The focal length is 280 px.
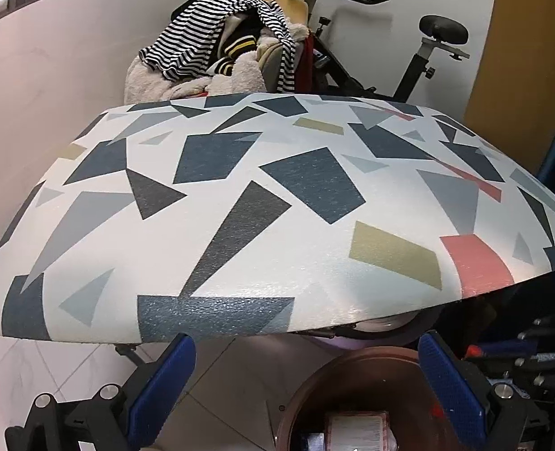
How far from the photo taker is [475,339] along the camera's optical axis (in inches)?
23.24

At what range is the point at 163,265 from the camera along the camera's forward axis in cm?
21.2

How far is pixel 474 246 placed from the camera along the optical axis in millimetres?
235

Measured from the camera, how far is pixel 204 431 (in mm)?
479

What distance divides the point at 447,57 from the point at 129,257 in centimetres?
144.1

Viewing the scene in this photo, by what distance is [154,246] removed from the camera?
22.8 centimetres

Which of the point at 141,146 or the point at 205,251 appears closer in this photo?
the point at 205,251

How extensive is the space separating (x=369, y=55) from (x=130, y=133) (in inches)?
49.77

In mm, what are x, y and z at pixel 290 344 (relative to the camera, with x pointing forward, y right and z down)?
(657, 28, 302)

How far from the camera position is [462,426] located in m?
0.06

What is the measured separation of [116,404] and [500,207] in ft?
1.44

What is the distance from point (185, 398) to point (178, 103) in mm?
685

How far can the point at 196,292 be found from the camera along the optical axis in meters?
0.19

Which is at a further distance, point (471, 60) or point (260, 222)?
point (471, 60)

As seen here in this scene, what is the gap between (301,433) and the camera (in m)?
0.35

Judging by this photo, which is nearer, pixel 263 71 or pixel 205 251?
pixel 205 251

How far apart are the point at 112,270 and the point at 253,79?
0.67 meters

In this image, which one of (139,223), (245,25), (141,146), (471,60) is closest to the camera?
(139,223)

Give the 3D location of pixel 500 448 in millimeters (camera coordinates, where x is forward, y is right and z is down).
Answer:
(32, 52, 52)

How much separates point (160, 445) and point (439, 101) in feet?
5.48

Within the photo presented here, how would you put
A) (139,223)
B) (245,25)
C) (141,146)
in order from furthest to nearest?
(245,25) > (141,146) > (139,223)

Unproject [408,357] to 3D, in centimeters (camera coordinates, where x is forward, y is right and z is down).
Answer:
(29.8, 16.9, 17.0)

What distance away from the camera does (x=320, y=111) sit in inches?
20.36
